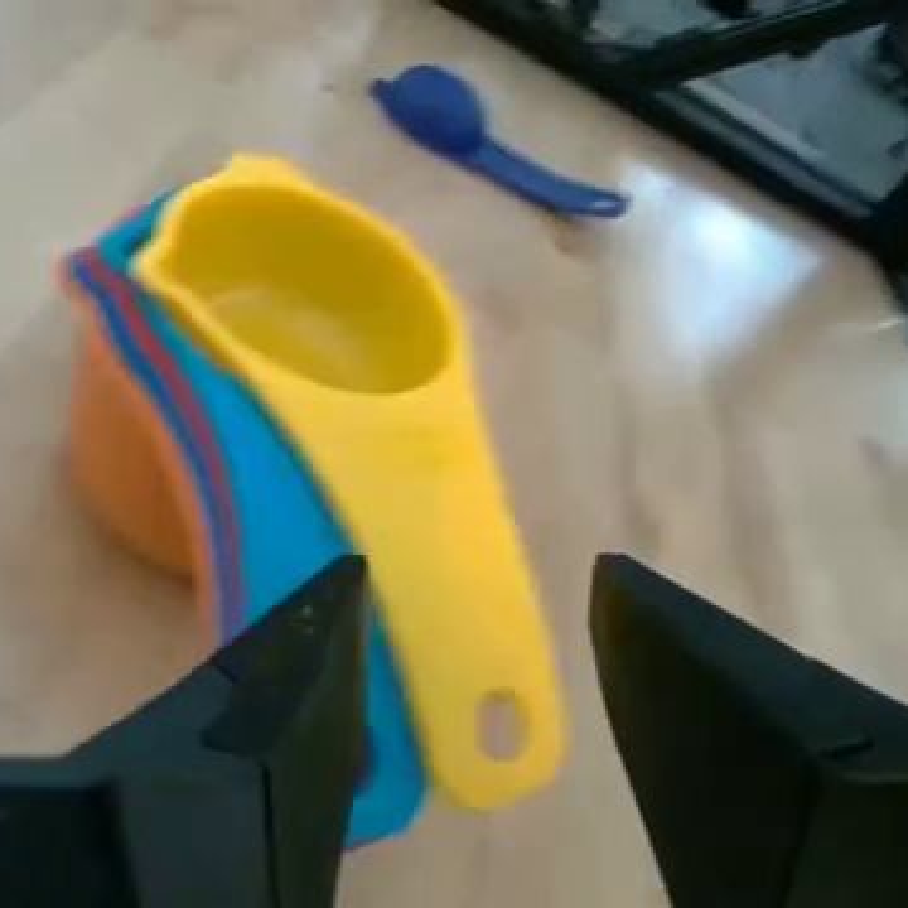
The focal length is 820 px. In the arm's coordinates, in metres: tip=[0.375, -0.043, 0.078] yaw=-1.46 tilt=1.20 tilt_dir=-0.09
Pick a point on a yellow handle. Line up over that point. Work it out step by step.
Yellow handle: pixel (467, 629)
Spot straight below the gripper: (398, 686)
Error right in the image ≈ 0.011 m
Error up in the image ≈ 0.012 m
Image right, in the arm's axes = (cos(yaw), sin(yaw)) = (cos(-1.46), sin(-1.46)) = (0.111, -0.994)
Image up, in the arm's axes = (-sin(yaw), cos(yaw)) = (0.994, 0.111)
Move = error right × image right + error up × image up = 0.011 × (0.111, -0.994) + 0.012 × (0.994, 0.111) = (0.013, -0.010) m
Target = tip + move = (0.375, -0.043) + (0.013, -0.010) = (0.388, -0.053) m
Length of the move = √(0.013² + (-0.010)²) = 0.016 m
Lined up already (within 0.02 m)? 0.016 < 0.02, so yes
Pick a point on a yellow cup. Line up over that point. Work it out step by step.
Yellow cup: pixel (319, 301)
Spot straight below the gripper: (398, 686)
Error right in the image ≈ -0.018 m
Error up in the image ≈ 0.101 m
Image right, in the arm's axes = (cos(yaw), sin(yaw)) = (cos(-1.46), sin(-1.46)) = (0.111, -0.994)
Image up, in the arm's axes = (-sin(yaw), cos(yaw)) = (0.994, 0.111)
Move = error right × image right + error up × image up = -0.018 × (0.111, -0.994) + 0.101 × (0.994, 0.111) = (0.098, 0.029) m
Target = tip + move = (0.375, -0.043) + (0.098, 0.029) = (0.473, -0.014) m
Length of the move = √(0.098² + 0.029²) = 0.102 m
Lined up already (within 0.02 m)? 0.102 ≥ 0.02, so no
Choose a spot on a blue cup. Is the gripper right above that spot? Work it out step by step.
Blue cup: pixel (455, 124)
Spot straight below the gripper: (398, 686)
Error right in the image ≈ 0.041 m
Error up in the image ≈ 0.311 m
Image right, in the arm's axes = (cos(yaw), sin(yaw)) = (cos(-1.46), sin(-1.46)) = (0.111, -0.994)
Image up, in the arm's axes = (-sin(yaw), cos(yaw)) = (0.994, 0.111)
Move = error right × image right + error up × image up = 0.041 × (0.111, -0.994) + 0.311 × (0.994, 0.111) = (0.314, -0.006) m
Target = tip + move = (0.375, -0.043) + (0.314, -0.006) = (0.689, -0.049) m
Length of the move = √(0.314² + (-0.006)²) = 0.314 m
Lined up (within 0.02 m)? 0.314 ≥ 0.02, so no
